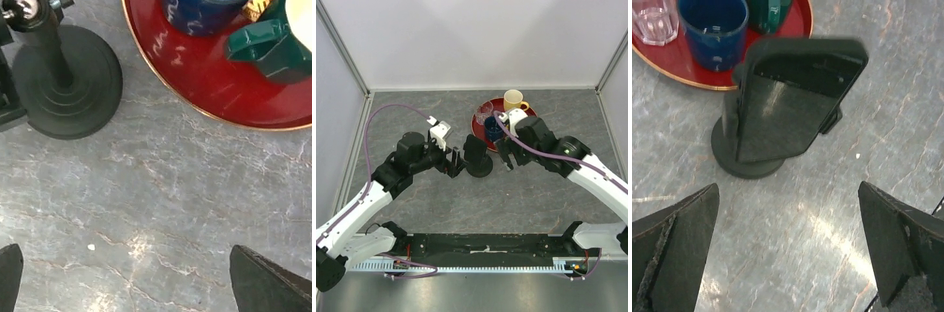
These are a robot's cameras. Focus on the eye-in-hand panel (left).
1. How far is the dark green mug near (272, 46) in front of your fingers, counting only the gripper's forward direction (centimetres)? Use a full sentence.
Along where the gripper points, the separation between its tips and the dark green mug near (272, 46) is 21.4cm.
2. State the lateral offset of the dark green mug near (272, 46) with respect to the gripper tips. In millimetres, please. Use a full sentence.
Lining my fingers up with the dark green mug near (272, 46) takes a sideways move of 122mm right.
